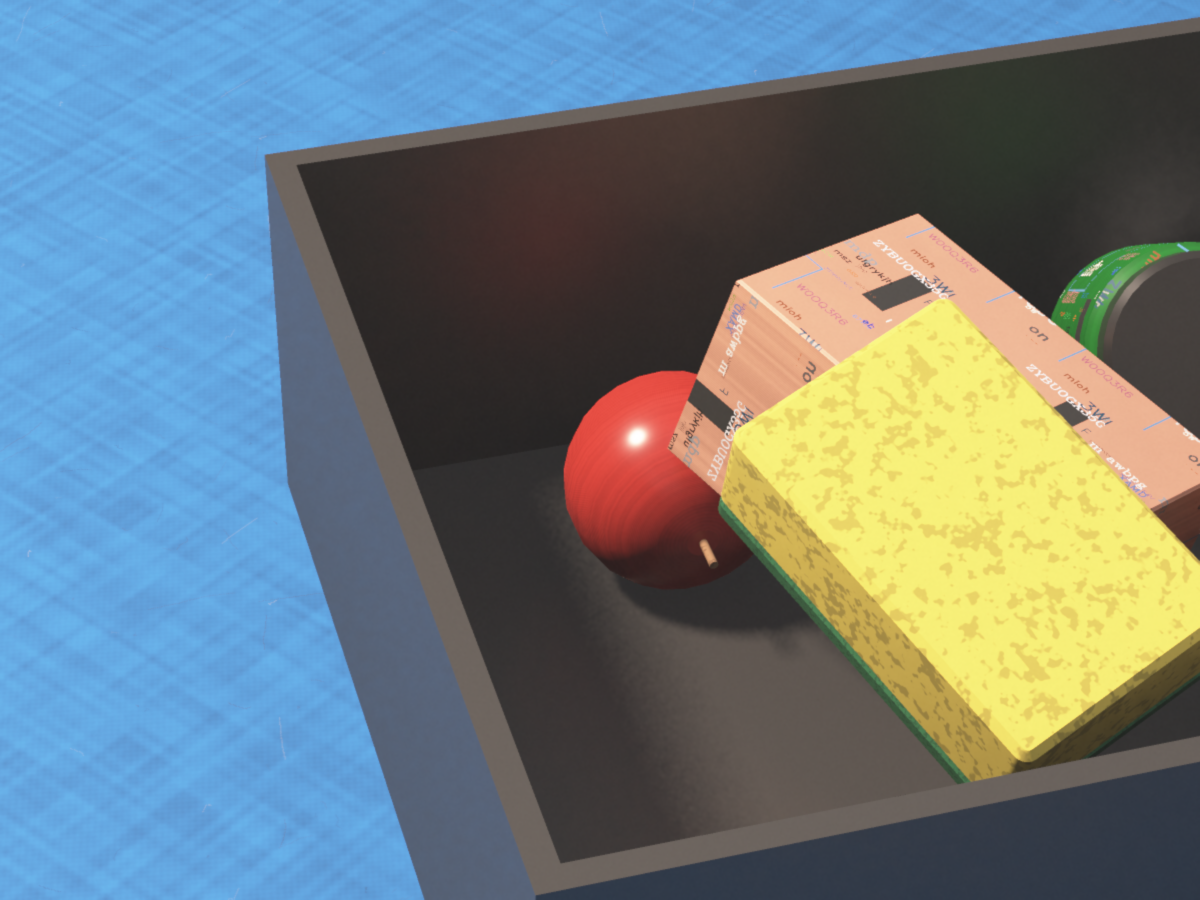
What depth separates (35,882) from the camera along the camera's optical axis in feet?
2.803

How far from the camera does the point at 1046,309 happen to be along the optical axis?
3.345ft

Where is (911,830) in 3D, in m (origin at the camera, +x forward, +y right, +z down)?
(0.707, 0.069, 0.084)

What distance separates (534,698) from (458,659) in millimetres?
164

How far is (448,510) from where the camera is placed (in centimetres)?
97.3

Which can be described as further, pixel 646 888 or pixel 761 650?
pixel 761 650

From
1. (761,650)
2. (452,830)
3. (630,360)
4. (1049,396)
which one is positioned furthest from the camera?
(630,360)

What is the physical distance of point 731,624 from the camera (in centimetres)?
93.3

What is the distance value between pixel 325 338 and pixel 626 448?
0.329ft

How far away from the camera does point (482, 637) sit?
3.043ft

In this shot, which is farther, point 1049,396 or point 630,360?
point 630,360

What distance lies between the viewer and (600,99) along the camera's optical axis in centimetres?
116.2

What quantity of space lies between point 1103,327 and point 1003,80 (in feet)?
0.339

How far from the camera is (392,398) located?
96.9 cm

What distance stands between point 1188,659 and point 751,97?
0.820 feet

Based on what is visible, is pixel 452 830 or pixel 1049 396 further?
pixel 1049 396

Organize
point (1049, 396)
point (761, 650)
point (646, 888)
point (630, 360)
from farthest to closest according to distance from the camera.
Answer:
point (630, 360)
point (761, 650)
point (1049, 396)
point (646, 888)

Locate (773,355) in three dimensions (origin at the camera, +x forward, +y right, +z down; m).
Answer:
(0.856, 0.046, -0.025)

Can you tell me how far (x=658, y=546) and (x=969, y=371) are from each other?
0.494ft

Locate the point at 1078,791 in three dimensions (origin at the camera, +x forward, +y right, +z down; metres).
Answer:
(0.715, 0.106, 0.076)

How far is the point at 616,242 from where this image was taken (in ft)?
3.139

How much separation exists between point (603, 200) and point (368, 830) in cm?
20.2

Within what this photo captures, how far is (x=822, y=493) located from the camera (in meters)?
0.767
